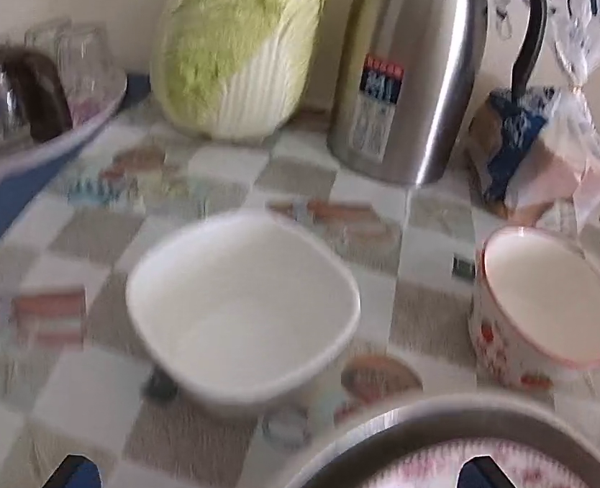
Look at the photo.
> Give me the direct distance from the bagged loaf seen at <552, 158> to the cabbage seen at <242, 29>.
roughly 27.1cm
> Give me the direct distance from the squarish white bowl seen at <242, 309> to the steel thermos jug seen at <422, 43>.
roughly 25.7cm
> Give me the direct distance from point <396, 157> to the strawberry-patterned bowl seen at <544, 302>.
roughly 18.2cm
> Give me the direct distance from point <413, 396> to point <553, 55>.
roughly 31.9cm
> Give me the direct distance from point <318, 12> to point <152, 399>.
roughly 33.5cm
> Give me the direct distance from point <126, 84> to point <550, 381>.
roughly 52.7cm
